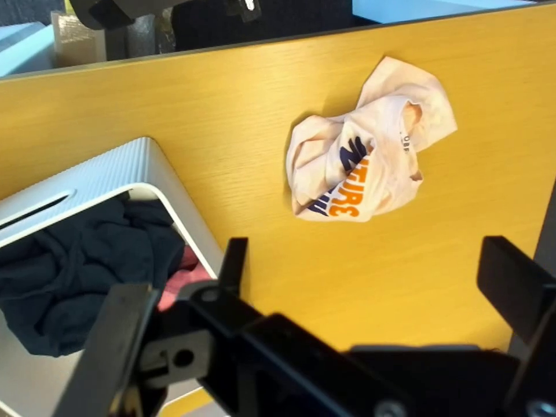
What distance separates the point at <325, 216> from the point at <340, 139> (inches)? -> Best guess: 4.9 in.
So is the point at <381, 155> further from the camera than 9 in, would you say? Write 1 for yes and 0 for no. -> 1
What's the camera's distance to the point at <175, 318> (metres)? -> Maybe 0.114 m.
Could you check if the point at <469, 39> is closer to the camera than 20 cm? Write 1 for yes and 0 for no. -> 0
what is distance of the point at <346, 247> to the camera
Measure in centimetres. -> Depth: 69.4 cm.
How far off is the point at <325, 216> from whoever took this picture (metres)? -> Roughly 0.628 m.
